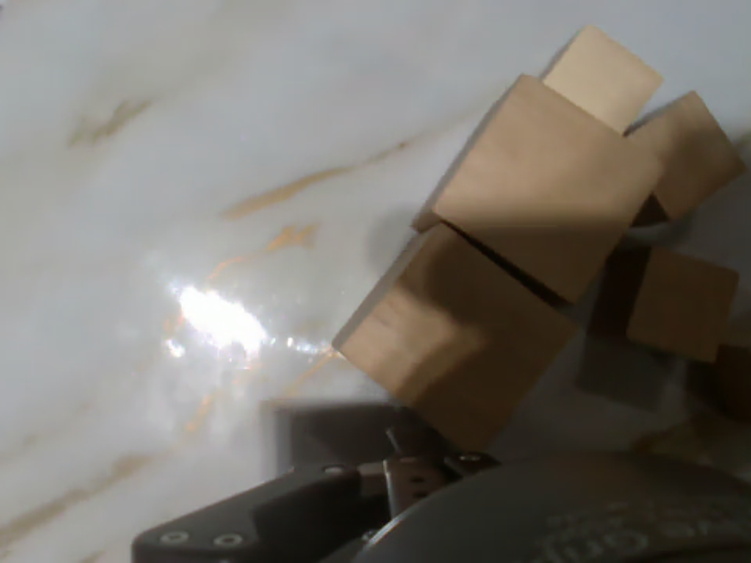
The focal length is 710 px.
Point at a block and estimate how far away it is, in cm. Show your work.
Location: (454, 337)
Edge pixels: (402, 403), (505, 272)
Size in the image = sqrt((505 - 402)^2 + (403 - 272)^2) = 167 px
Real size: about 4.8 cm
Distance from the camera = focal length * real size / size in the image = 710 * 4.8 / 167 = 20.4 cm
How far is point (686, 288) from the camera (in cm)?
22.2
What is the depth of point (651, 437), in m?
0.250
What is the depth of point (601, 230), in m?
0.205
